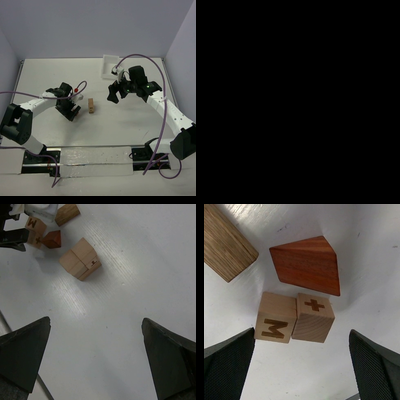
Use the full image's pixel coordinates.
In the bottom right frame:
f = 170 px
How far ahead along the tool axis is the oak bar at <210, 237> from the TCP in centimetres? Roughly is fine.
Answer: 2
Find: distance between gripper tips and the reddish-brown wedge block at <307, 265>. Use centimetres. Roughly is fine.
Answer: 6
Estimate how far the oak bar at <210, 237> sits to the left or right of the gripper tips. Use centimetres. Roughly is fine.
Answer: left by 6
